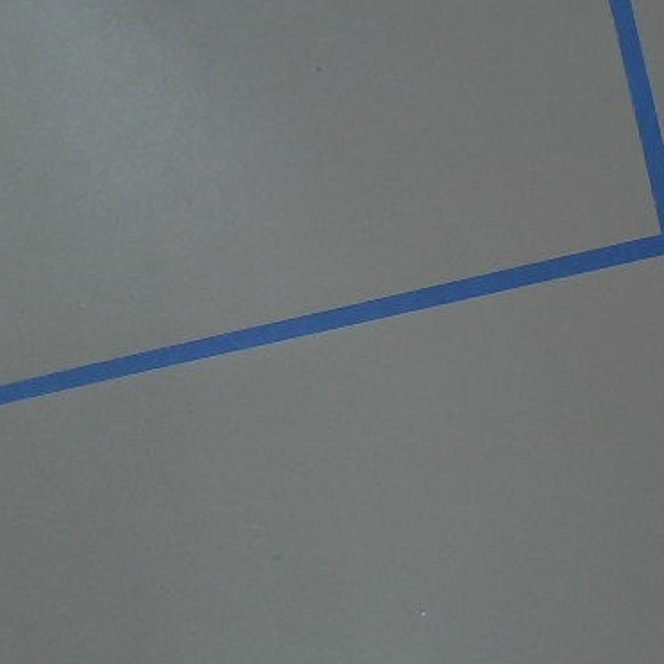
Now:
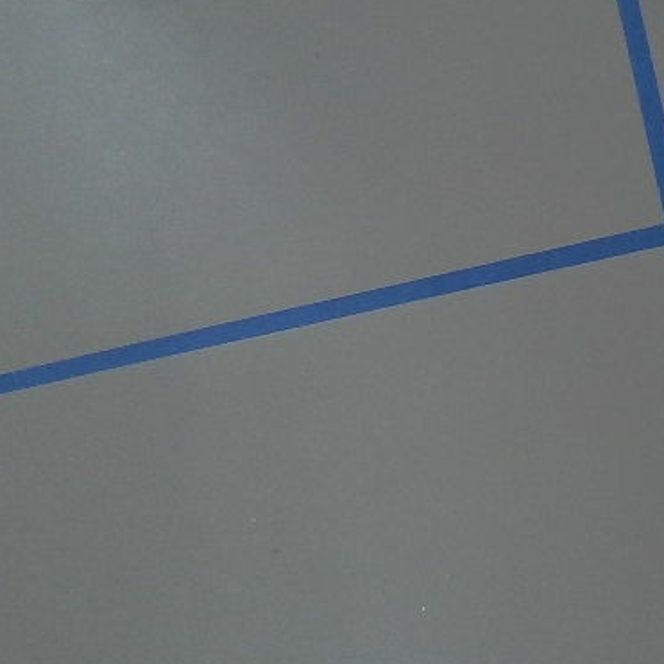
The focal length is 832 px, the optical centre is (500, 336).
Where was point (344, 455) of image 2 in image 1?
[345, 463]
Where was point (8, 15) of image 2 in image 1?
[14, 30]
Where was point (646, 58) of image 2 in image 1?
[642, 71]
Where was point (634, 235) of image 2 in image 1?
[630, 245]
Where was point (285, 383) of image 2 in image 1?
[286, 392]
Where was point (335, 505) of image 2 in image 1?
[336, 513]
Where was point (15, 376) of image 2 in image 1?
[20, 386]
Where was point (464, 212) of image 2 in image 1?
[463, 223]
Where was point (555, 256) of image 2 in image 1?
[553, 267]
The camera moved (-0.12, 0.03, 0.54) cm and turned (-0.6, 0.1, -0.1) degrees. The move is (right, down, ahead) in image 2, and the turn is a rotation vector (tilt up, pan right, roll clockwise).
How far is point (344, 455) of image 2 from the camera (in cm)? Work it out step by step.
In image 1: (345, 463)
Lens distortion: small
With the camera's turn undone = (345, 463) rotated by (0.6, -0.1, 0.1) degrees = (344, 454)
Disparity in y = 454 - 455 = -1 px, too small to triangulate
Depth by eye ≈ 40.6 cm
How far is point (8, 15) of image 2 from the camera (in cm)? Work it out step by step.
In image 1: (14, 30)
Lens distortion: small
With the camera's turn undone = (14, 30) rotated by (0.6, -0.1, 0.1) degrees = (11, 19)
Disparity in y = 19 - 15 = 4 px, too small to triangulate
Depth by eye ≈ 43.9 cm
